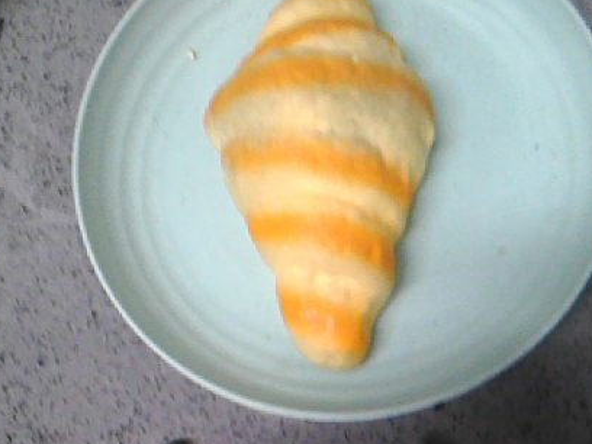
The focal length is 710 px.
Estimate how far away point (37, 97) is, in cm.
31.0
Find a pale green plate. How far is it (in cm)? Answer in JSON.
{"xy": [499, 251], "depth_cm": 26.9}
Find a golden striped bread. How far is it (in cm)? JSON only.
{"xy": [318, 125], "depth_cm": 24.0}
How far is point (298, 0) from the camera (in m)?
0.268
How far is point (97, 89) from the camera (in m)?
0.279
